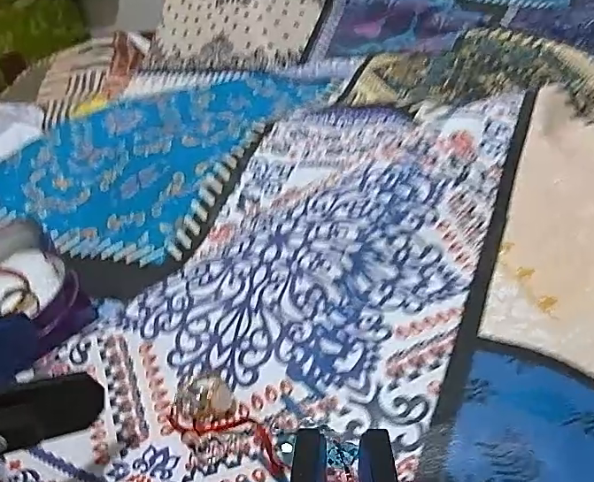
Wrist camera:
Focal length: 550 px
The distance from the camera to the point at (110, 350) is 19.3 cm.
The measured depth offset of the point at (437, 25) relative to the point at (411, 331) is 43.0 cm.
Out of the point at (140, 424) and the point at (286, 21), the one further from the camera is the point at (286, 21).
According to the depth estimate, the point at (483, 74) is 41.7 cm from the camera.
